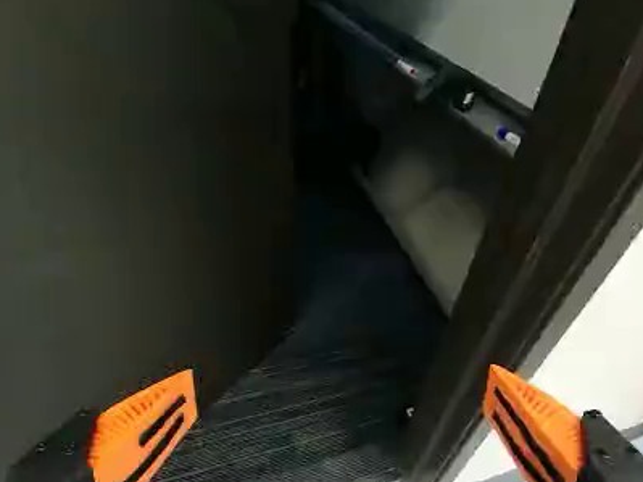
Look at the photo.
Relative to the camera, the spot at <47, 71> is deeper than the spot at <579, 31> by 11.7cm.
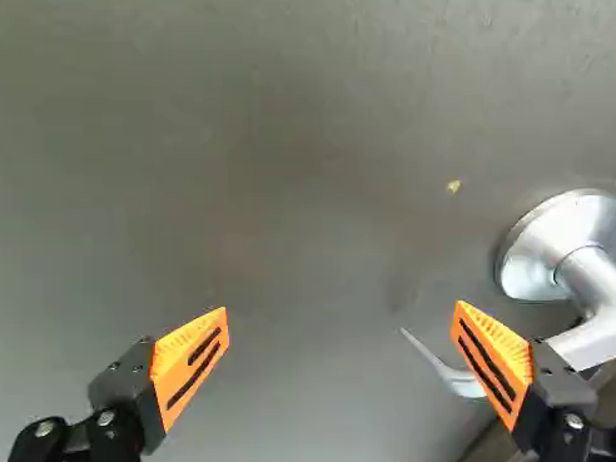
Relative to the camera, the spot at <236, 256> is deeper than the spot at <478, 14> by 5.4cm.
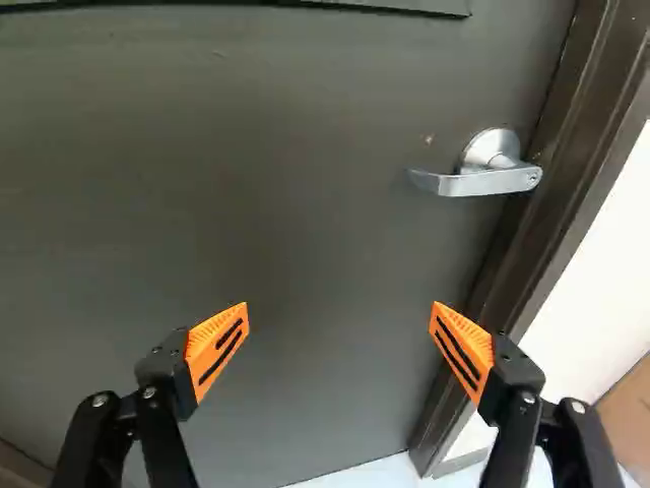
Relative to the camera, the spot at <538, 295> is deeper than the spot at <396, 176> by 5.8cm.
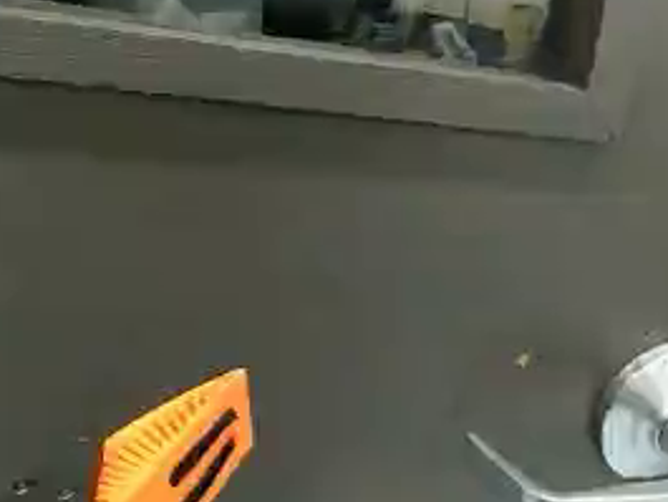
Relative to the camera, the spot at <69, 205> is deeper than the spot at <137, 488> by 11.2cm.
